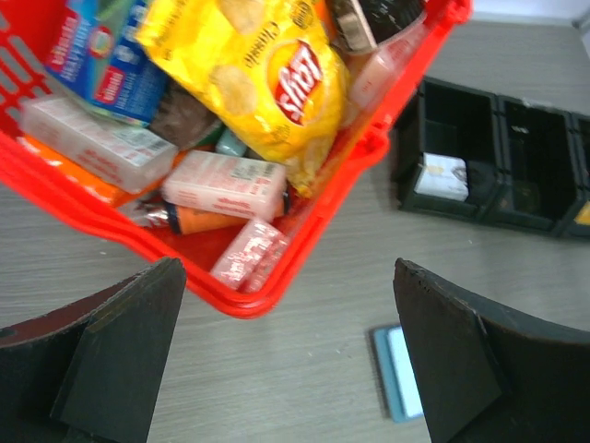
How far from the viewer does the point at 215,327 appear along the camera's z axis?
0.408m

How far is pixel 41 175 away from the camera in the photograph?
18.9cm

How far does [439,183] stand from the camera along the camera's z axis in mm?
500

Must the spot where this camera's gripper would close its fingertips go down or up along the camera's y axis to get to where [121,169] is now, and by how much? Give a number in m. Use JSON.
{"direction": "up", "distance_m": 0.063}

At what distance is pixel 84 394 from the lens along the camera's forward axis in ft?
0.255

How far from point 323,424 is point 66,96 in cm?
41.7

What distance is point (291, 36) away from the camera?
0.358 meters

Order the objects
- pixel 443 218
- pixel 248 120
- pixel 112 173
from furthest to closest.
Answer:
pixel 443 218 > pixel 248 120 > pixel 112 173

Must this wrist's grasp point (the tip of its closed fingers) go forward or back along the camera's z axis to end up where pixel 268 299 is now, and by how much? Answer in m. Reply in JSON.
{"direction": "forward", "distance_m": 0.047}

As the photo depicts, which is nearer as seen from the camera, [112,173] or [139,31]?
[139,31]

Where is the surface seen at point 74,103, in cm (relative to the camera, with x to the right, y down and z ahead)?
(-19.6, -10.5, 31.6)

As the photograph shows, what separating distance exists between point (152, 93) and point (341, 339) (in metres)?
0.333

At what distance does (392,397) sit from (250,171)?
0.987ft

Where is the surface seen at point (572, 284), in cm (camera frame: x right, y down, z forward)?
(40.6, 9.0, 52.5)

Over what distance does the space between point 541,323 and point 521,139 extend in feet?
1.946

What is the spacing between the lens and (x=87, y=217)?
0.185m

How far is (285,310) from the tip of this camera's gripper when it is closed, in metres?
0.294

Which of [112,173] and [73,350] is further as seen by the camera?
[112,173]

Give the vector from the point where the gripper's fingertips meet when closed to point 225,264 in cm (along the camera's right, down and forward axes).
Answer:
(-5.8, 1.7, 16.7)

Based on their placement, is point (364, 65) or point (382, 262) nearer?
point (364, 65)

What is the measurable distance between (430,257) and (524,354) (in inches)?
17.62

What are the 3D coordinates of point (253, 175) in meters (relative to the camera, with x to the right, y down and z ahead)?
(-0.043, -0.048, 0.364)

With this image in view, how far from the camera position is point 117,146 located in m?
0.303

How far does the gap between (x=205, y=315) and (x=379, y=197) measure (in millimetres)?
274

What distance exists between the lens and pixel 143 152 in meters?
0.315

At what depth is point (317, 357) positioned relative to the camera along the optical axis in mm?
422

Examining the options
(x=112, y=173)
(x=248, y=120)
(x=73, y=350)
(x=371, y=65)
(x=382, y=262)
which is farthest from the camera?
(x=382, y=262)
